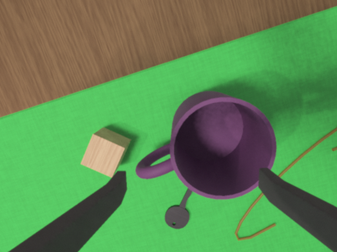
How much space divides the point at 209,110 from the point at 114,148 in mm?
100

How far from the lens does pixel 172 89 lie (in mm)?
248

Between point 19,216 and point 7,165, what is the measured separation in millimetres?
60

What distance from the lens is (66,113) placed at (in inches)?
10.12

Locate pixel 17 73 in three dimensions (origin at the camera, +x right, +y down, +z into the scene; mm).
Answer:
(-733, -255, 1200)

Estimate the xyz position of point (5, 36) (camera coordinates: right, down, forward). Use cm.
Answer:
(-76.9, -42.6, 116.8)

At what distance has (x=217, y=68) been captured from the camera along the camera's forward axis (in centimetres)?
24.3

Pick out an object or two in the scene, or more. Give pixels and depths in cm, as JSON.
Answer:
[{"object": "mug", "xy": [215, 146], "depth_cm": 25.4}, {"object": "cube", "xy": [105, 152], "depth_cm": 23.0}, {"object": "key", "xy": [178, 213], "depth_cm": 27.1}]

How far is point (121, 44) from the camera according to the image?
3.794ft

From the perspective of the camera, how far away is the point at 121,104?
253 mm

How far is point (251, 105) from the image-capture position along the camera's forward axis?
16.8 centimetres

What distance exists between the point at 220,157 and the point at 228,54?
0.104 m

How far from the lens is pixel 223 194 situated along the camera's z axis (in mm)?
184

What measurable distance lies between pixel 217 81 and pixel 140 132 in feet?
0.312

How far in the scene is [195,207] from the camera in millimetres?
273
